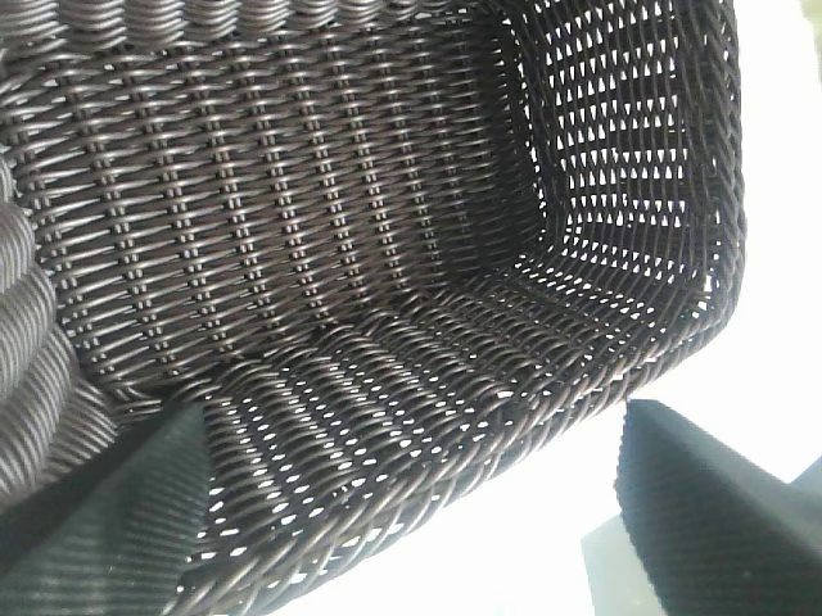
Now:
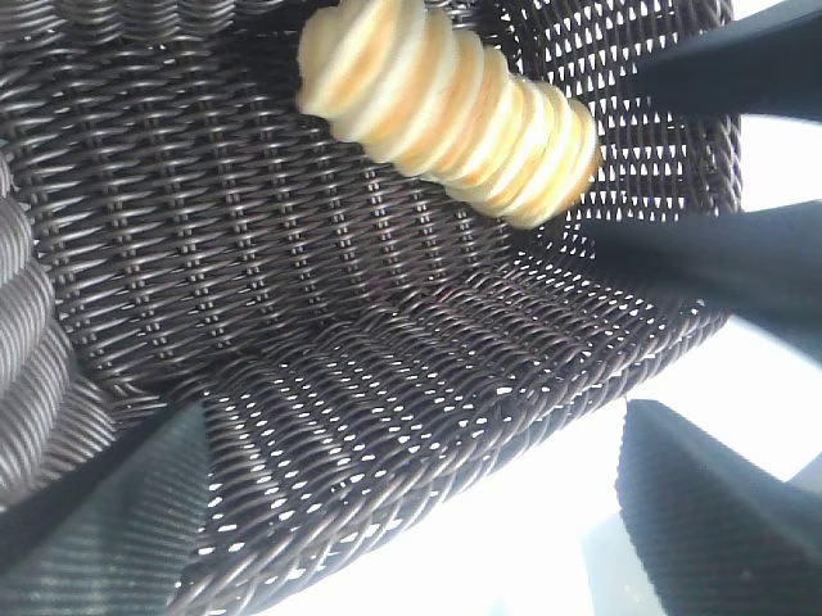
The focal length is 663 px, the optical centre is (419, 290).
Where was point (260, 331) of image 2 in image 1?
[262, 335]
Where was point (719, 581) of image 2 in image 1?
on the gripper
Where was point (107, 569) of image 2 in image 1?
on the gripper
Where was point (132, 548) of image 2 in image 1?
on the gripper
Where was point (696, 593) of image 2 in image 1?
on the gripper
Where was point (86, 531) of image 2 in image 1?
on the gripper
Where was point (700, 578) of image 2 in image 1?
on the gripper
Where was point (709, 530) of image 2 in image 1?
on the gripper
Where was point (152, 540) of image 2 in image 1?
on the gripper
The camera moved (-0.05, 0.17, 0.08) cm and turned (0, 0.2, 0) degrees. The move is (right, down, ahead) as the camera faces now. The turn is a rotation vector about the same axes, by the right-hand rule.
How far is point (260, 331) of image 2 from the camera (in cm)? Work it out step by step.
Match in image 1: (262, 335)
Lens distortion: small
Without the rotation = (262, 335) rotated by (0, -0.2, 0) degrees = (260, 335)
Shift in y = 335 - 331 = 4 px, too small to triangulate
Estimated depth ~ 31.6 cm
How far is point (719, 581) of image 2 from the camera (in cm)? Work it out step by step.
Match in image 1: it moves with the camera, so can't triangulate
Estimated depth ~ 9.5 cm
